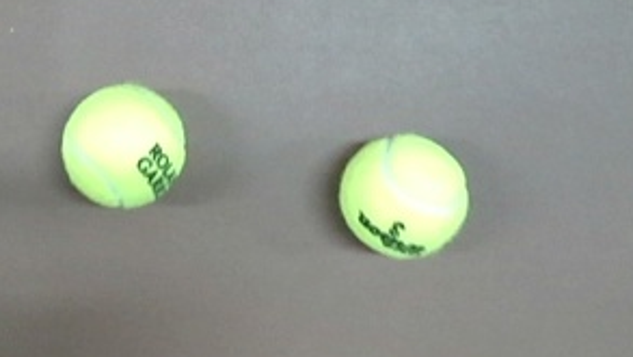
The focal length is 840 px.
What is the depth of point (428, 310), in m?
0.504
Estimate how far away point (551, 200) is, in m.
0.492
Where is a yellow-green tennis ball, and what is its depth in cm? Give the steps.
Location: (126, 137)
Edges: (63, 146), (184, 146)
Apparent span = 184 - 63 = 121 px
Real span ≈ 6.4 cm
Distance from the camera = focal length × real span / apparent span = 840 × 6.4 / 121 = 44.4 cm
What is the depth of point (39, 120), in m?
0.493
